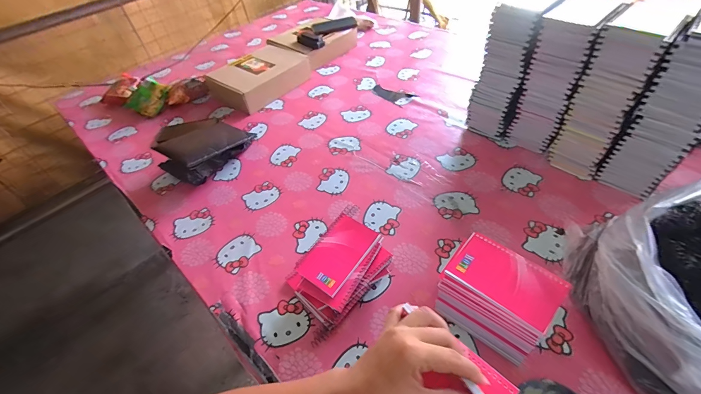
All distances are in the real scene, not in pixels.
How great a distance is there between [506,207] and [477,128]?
0.797 feet

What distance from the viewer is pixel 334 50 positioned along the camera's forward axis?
3.649 feet

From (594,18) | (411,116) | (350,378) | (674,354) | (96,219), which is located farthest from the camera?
(96,219)

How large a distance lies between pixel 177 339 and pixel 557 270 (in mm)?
1492

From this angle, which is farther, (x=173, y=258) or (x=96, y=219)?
(x=96, y=219)

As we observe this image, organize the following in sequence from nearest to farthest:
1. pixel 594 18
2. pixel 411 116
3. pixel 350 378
1. pixel 350 378
2. pixel 594 18
3. pixel 411 116

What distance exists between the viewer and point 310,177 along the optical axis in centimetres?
74.4

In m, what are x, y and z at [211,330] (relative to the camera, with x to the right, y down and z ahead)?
(-0.618, 0.594, 1.416)

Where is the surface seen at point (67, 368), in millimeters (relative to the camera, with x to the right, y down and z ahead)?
(-1334, 810, 1503)

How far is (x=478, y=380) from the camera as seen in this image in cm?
28.1

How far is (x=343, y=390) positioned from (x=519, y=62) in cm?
67.8

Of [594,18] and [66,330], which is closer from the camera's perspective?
[594,18]

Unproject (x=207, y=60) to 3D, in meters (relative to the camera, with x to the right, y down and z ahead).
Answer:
(-0.557, -0.531, 1.242)

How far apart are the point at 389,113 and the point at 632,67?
0.512 meters

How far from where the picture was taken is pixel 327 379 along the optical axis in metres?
0.297

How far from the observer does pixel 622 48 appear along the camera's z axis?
0.513 metres

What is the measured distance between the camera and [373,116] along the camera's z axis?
0.897m

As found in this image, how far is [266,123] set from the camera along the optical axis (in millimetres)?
914

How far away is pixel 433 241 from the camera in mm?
599

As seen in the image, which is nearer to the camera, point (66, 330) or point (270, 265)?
point (270, 265)

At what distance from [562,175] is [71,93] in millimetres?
1566

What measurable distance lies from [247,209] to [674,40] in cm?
78.8

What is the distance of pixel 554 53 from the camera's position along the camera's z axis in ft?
1.920
